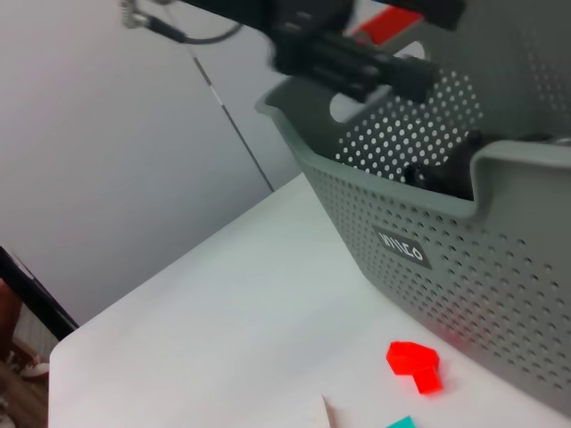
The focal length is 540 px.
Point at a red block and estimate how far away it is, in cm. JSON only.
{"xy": [413, 361], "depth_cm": 38.9}
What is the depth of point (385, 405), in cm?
38.5
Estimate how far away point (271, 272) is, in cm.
60.8
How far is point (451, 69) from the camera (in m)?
0.525
